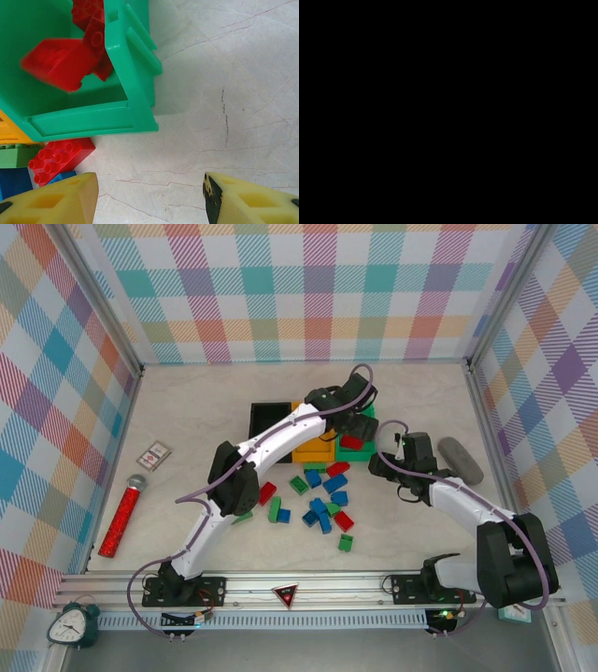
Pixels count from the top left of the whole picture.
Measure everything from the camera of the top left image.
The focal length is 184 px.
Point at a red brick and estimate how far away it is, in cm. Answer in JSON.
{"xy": [61, 158], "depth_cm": 16.7}
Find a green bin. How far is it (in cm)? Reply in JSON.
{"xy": [133, 89], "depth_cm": 10.7}
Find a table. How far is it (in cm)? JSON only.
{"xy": [224, 93], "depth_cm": 14.2}
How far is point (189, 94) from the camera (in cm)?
15.3
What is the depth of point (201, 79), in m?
0.15
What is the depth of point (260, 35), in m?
0.14
